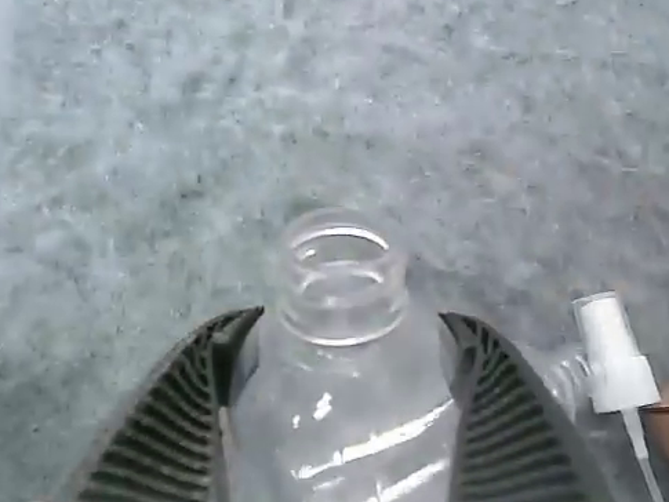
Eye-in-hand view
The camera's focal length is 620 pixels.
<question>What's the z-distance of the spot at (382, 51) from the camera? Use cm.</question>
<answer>26.3 cm</answer>
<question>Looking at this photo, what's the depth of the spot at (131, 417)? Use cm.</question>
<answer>9.8 cm</answer>
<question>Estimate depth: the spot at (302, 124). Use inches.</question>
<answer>9.9 in</answer>
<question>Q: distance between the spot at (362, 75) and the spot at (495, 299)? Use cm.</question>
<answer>10.8 cm</answer>
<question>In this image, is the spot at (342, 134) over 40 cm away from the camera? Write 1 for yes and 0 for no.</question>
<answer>0</answer>
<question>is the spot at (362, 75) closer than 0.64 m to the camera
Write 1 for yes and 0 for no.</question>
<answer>1</answer>
